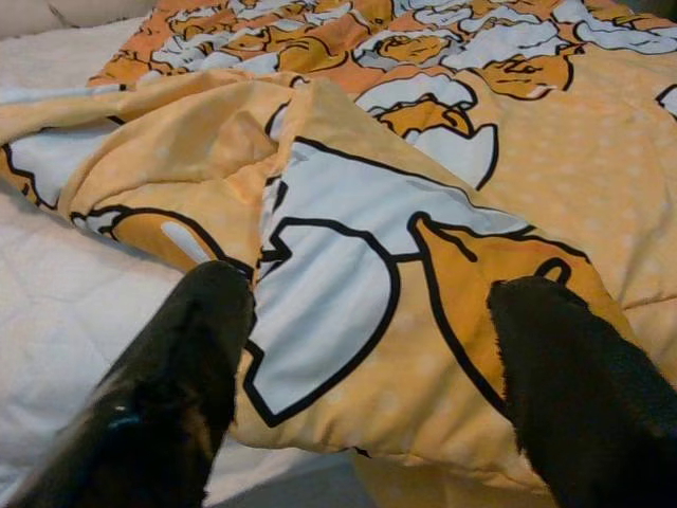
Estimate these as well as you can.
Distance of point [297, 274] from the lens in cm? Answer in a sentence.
Along the camera's viewing axis, point [297, 274] is 24.6 centimeters out.
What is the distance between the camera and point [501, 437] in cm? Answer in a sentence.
Measured from the camera, point [501, 437] is 21.5 centimeters away.
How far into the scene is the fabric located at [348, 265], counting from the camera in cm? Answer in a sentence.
The camera depth at the fabric located at [348, 265] is 24.7 centimeters.
